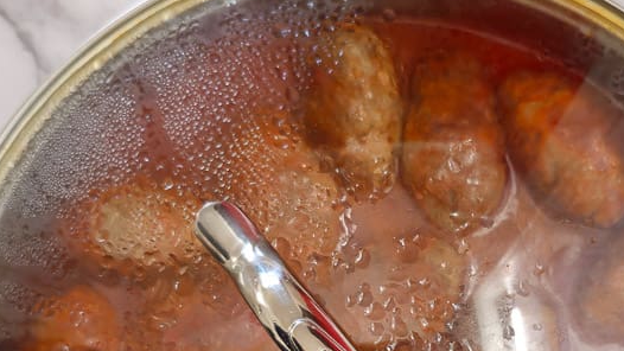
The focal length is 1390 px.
Q1. Width of the browned meatball near (453,144) please. Round it.
A1. approx. 3 cm

Q2. how long is the browned meatball near (453,144)
Round it.
A2. approx. 5 cm

